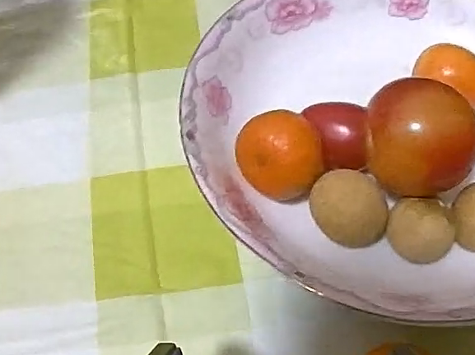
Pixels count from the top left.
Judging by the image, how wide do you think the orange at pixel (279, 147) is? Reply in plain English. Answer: I'd say 32 mm.
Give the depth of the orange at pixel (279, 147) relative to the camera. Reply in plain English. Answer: It's about 214 mm away.
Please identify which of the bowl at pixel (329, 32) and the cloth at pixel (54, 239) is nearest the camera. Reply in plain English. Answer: That's the cloth.
